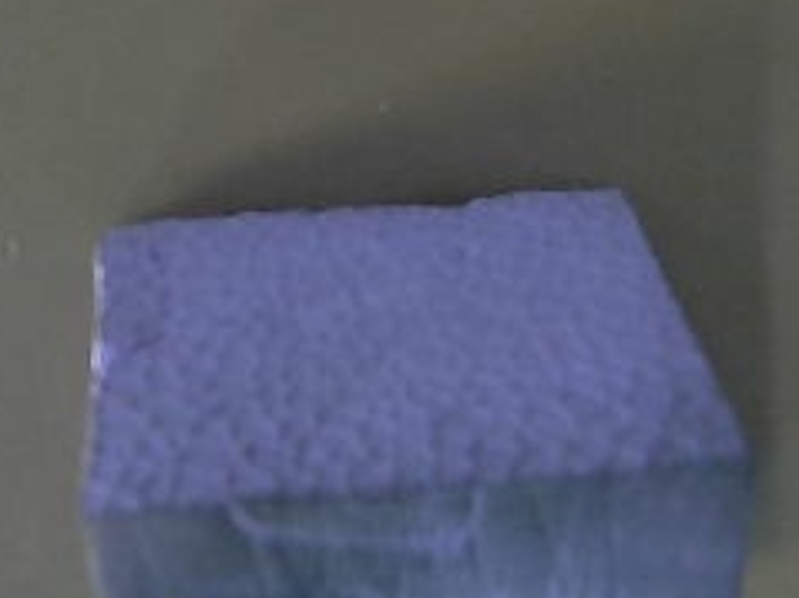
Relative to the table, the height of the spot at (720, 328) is 0.0 inches.
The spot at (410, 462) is 2.0 inches above the table.
